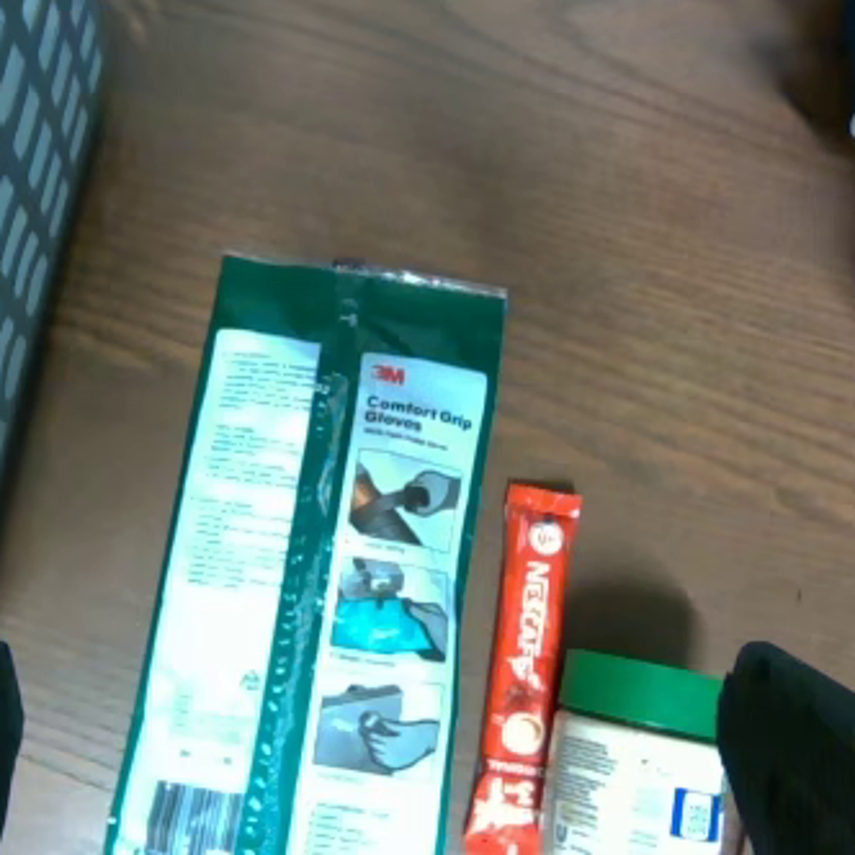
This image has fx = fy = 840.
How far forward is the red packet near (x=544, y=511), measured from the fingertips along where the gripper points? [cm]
24.6 centimetres
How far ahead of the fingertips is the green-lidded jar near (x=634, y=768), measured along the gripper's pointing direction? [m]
0.139 metres
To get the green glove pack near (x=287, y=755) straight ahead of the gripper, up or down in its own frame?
down
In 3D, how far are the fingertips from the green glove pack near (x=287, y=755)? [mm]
272 millimetres
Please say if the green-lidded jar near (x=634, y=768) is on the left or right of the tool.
right
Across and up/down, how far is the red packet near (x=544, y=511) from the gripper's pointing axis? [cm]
right 8.2 centimetres; down 14.3 centimetres
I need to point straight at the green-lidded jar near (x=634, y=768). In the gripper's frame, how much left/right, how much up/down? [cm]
right 9.8 centimetres; down 18.2 centimetres
